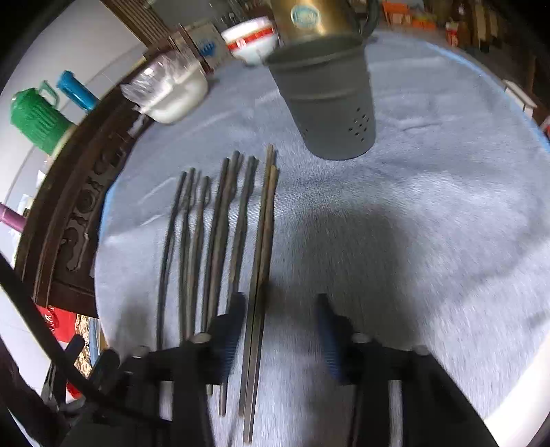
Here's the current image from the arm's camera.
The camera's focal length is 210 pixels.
**Question:** Where along the depth axis is the counter near (429,224), counting from the camera?
A. 0.082 m B. 0.053 m C. 0.127 m
**Answer:** C.

**Question:** How far from the grey cup near (327,100) is the counter near (429,224)?
A. 0.178 m B. 0.116 m
**Answer:** B.

**Question:** the depth at the spot at pixel (262,318)?
A. 0.152 m B. 0.320 m C. 0.677 m
**Answer:** A.

**Question:** Hey, which is nearer the camera, the spot at pixel (416,264) or the spot at pixel (121,128)?
A. the spot at pixel (121,128) B. the spot at pixel (416,264)
**Answer:** B.

